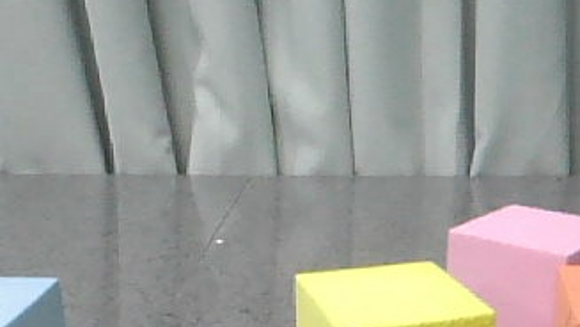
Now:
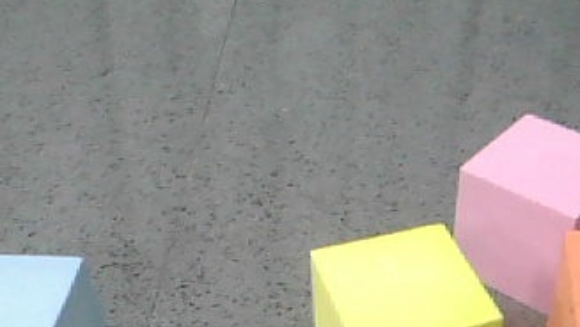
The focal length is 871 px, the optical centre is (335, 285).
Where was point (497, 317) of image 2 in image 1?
[491, 315]
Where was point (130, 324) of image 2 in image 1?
out of view
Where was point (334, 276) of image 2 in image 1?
[318, 288]
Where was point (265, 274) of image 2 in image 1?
out of view
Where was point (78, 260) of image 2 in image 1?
[52, 283]
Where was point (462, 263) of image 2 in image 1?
[450, 283]
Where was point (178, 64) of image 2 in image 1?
[178, 230]
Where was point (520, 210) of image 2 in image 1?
[510, 263]
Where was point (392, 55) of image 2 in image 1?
[384, 226]
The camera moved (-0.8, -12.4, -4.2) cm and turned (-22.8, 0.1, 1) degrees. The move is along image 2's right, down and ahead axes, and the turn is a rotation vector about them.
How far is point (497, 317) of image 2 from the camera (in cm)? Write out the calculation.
In image 1: (491, 315)
Lens distortion: small
With the camera's turn undone = (491, 315) rotated by (22.8, -0.1, -1) degrees = (498, -49)
Shift in y = -49 - 317 = -366 px
Pixels from centre = -49 - 285 = -334 px
Depth = (focal length × move down - pixels from centre × move ahead) / shift = (871 × (-12.4) - (-334) × (-4.2)) / (-366) = (-10800.4 - 1402.8) / (-366) = -12203.2 / (-366) = 33.3 cm
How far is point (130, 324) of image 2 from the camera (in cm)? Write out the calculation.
In image 1: out of view, so can't triangulate
Estimated depth ≈ 41.9 cm
